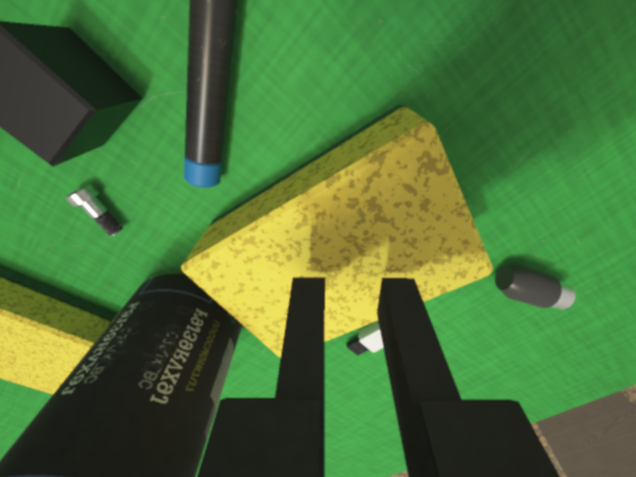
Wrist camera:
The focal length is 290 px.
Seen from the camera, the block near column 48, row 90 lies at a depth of 94 millimetres.
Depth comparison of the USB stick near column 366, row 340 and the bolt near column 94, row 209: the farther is the USB stick.
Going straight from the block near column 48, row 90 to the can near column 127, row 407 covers 110 millimetres.
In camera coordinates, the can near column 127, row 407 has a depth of 109 millimetres.
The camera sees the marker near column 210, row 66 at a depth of 102 millimetres.
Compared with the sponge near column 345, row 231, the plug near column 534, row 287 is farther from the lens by 40 millimetres.
